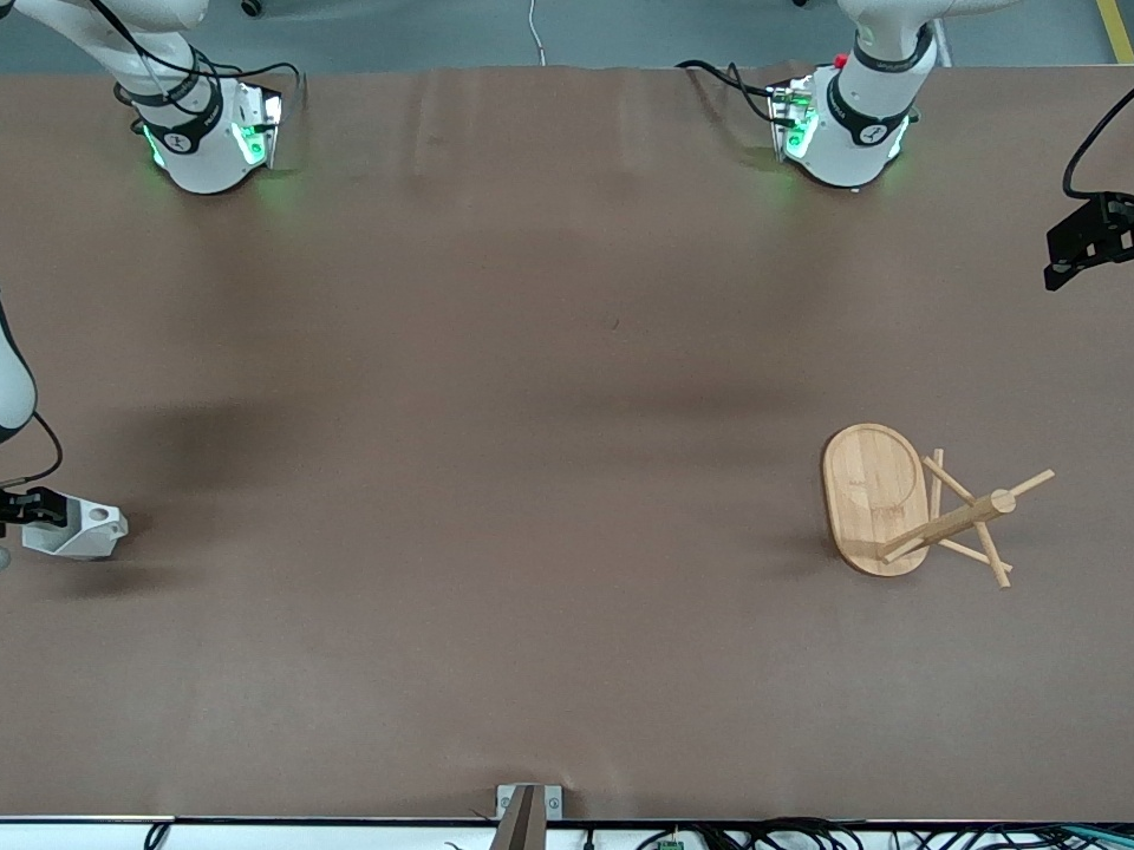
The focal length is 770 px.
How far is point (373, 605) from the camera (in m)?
1.059
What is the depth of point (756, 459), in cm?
111.8
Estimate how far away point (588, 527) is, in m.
1.088
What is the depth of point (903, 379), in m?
1.161
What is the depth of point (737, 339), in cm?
118.4
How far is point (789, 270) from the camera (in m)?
1.227
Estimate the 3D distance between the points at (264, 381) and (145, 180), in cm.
44.6
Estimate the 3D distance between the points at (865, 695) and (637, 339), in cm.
58.5
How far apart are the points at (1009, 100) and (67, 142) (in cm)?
164.1
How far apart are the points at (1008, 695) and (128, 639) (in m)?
1.169
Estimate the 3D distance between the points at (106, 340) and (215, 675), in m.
0.557
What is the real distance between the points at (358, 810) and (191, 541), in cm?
43.2
